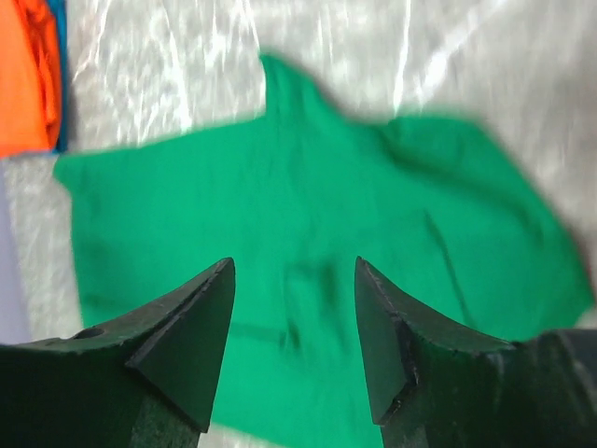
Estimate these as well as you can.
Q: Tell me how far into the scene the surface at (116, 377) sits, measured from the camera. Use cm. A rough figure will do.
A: 6
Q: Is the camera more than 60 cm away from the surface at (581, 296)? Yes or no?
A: No
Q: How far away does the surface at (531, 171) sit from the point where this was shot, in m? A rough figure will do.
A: 0.25
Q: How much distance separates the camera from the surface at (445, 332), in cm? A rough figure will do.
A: 8
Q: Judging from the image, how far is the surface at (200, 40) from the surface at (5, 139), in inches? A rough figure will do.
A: 14
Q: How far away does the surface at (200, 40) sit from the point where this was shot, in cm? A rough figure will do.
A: 38
